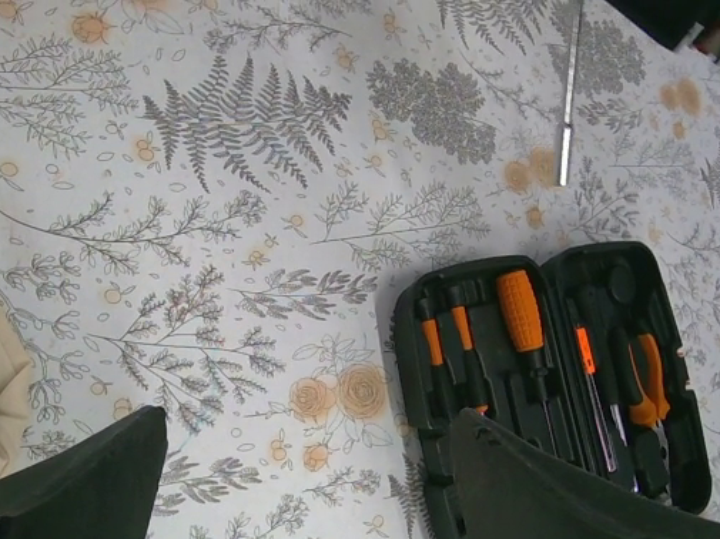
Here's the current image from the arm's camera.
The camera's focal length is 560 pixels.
Operator: As the wrist camera sees it, which direction, left or right, takes the gripper away from contact with the large screwdriver at pixel [513, 287]? Format: JSON
Robot: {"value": "left"}
Operator: If the photo were rotated 360 degrees, which side would the small screwdriver at pixel [476, 391] end up on, right or left? Format: JSON
Robot: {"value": "right"}
Operator: Which side of the photo, bottom or top, should a crop start from so that the small screwdriver at pixel [476, 391] disappears before the large screwdriver at pixel [513, 287]? Format: JSON
Robot: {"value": "bottom"}
